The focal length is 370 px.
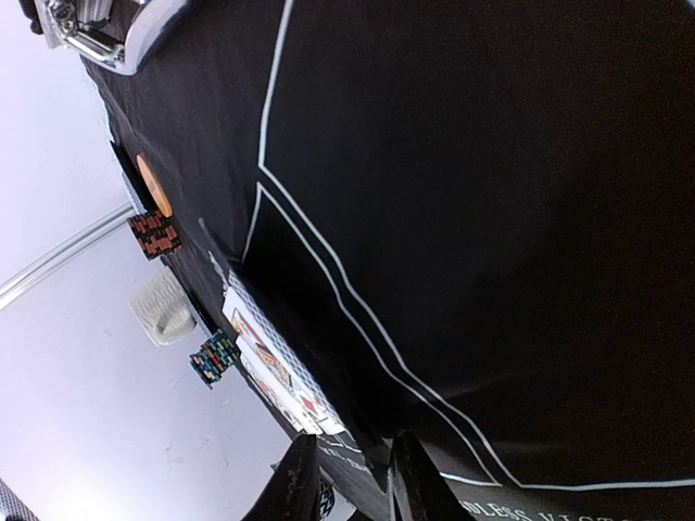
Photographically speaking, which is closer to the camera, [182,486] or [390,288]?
[390,288]

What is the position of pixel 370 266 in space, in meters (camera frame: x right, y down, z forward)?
(0.004, 0.001, 0.067)

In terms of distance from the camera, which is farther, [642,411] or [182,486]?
[182,486]

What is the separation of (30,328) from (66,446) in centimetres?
24.2

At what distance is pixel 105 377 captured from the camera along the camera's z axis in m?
0.564

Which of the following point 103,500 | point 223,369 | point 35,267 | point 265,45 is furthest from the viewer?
point 35,267

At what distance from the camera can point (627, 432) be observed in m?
0.038

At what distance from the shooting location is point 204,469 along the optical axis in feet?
1.848

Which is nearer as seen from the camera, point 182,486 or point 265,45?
point 265,45

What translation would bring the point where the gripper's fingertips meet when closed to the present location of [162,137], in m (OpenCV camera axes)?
(-0.085, -0.106, 0.051)

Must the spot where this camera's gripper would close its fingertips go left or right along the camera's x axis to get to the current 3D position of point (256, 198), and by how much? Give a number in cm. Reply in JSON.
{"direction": "left", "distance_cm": 2.5}

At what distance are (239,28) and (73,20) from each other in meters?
0.094

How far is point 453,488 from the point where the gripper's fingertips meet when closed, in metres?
0.041

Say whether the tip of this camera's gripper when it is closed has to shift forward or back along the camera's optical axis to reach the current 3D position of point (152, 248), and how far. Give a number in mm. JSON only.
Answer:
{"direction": "forward", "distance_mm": 164}

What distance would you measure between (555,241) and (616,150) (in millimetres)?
12

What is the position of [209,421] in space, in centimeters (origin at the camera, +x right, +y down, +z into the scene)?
(-25.7, 29.7, 59.9)

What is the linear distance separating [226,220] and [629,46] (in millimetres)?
126

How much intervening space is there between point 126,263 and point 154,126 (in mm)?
622

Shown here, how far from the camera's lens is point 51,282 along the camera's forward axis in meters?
0.581

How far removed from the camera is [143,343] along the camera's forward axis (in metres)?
0.611

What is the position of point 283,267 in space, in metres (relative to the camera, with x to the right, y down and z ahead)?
(-0.019, 0.002, 0.105)

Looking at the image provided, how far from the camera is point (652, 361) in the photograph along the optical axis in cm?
3.1

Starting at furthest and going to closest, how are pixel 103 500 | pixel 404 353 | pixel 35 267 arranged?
pixel 35 267, pixel 103 500, pixel 404 353

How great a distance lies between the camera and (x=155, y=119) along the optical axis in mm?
139

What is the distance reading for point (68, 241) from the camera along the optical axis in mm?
598

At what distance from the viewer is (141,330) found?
618 millimetres

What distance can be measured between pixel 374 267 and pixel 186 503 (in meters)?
0.708
